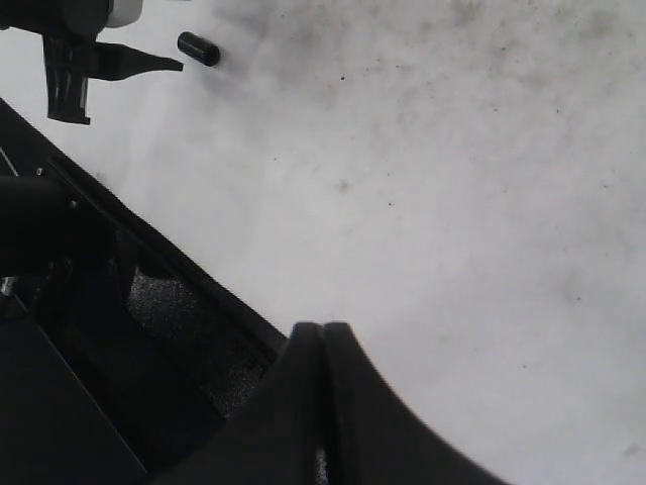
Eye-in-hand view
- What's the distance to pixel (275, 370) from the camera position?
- about 91 mm
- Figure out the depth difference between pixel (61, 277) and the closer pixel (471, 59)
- about 196 mm
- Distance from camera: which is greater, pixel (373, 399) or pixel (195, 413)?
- pixel (195, 413)
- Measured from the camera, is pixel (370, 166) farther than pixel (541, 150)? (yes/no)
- yes
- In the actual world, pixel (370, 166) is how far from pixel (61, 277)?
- about 348 mm
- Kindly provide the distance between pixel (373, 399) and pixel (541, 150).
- about 236 mm
